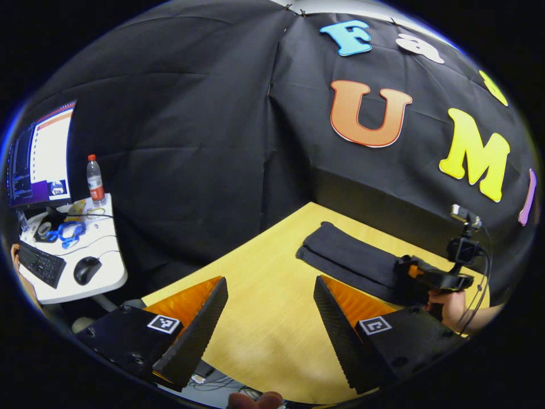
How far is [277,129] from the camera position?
0.745 metres

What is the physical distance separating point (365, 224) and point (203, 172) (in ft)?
2.329

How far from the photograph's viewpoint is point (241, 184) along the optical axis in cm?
76.7

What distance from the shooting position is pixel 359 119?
0.559 meters

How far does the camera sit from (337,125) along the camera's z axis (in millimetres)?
617

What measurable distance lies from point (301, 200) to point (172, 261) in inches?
28.76

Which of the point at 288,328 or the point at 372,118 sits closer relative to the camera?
the point at 288,328

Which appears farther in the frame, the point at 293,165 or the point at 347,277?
the point at 293,165

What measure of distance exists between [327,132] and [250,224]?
0.577 metres

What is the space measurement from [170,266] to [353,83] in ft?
4.103

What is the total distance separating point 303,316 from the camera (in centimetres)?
35.1

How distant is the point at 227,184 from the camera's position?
2.436 ft

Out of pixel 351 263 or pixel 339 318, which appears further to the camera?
pixel 351 263

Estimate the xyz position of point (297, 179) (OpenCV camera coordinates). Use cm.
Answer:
(11.2, -12.8, 81.4)

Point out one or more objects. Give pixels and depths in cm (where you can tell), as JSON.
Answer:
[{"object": "mouse", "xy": [87, 270]}, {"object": "monitor", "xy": [42, 153]}, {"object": "bottle", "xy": [95, 182]}, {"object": "keyboard", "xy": [42, 264]}, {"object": "yellow wooden table", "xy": [267, 307], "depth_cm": 37.3}]

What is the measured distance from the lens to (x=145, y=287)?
28.64 inches

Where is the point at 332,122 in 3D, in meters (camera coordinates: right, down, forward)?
(0.234, -0.369, 0.623)

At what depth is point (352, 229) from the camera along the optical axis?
651 mm
